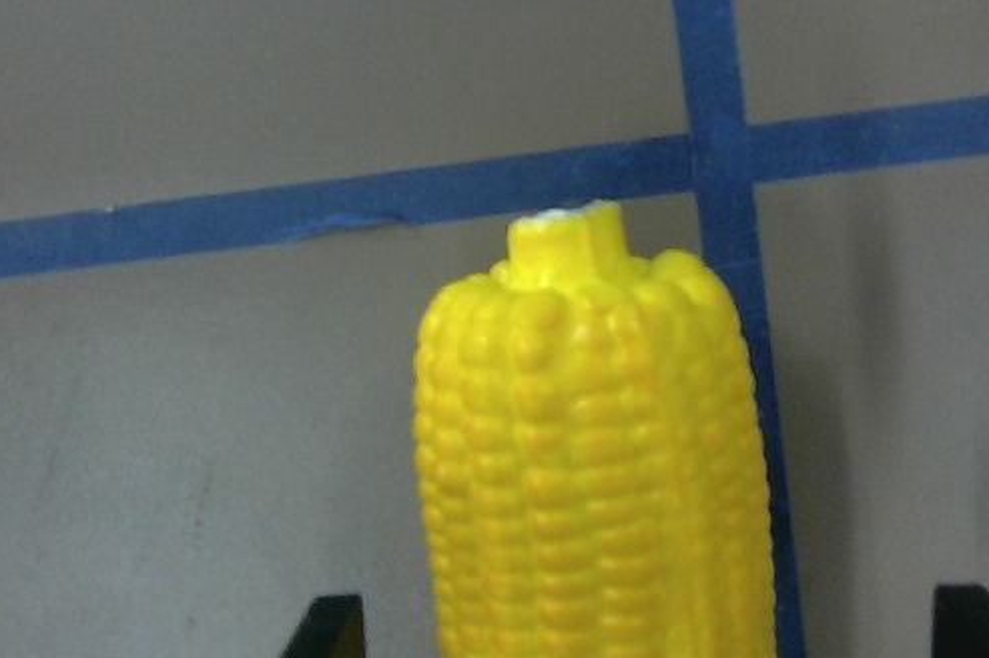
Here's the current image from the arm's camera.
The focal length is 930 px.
> How far is the corn displaced sideways from the gripper fingers in centimetres? Return JSON. Count right as positive.
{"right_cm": -0.9}
> For the corn, give the up-or-down offset from the gripper's boresight in the wrist image. (Unit: centimetres) Return JSON. Use signs: + is down.
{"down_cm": -3.6}
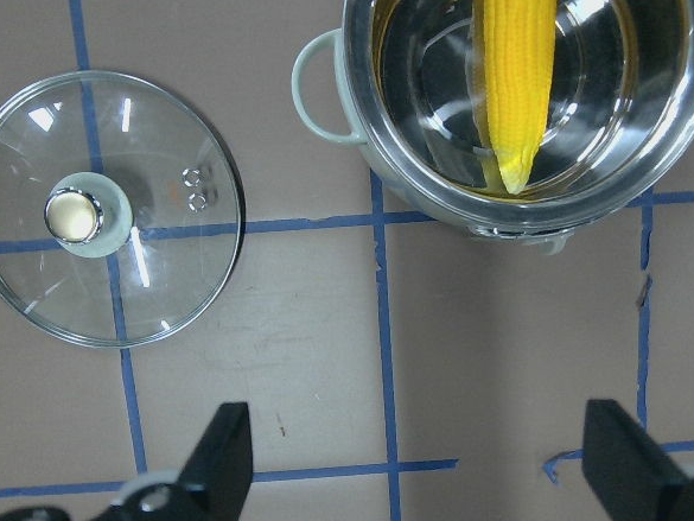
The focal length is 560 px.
> How far is the lid located at [118, 211] displaced sideways from the gripper fingers in centimetres? Return JSON. Positive means right.
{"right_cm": -22.7}
> For the lid located at [118, 211], give the up-or-down offset from the gripper's boresight in the wrist image. (Unit: centimetres) Return JSON. Positive means down.
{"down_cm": -3.4}
